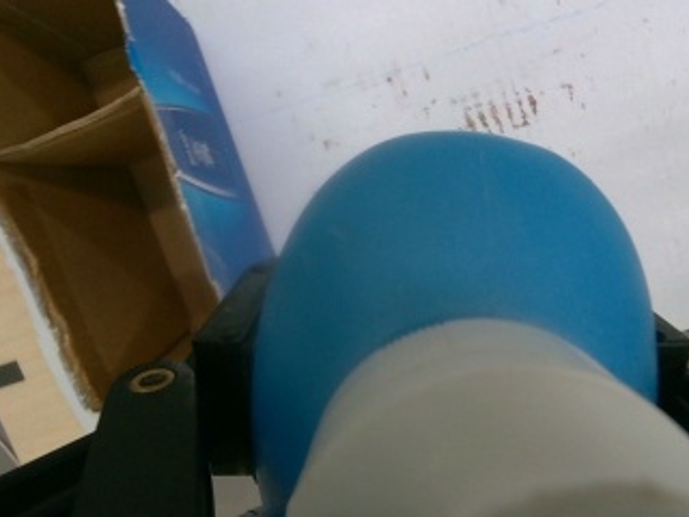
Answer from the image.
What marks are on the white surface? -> Small brownish smudges
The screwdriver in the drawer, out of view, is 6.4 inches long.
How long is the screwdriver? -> 6.4 inches
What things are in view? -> A rounded blue object with a pale cylindrical part, black gripper parts, and an open cardboard box on a white surface.
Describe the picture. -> A black gripper is around a smooth blue object with a whitish cylindrical end, above a white surface beside an open, divided cardboard box.
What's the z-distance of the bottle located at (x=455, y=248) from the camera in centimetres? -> 8.2 centimetres
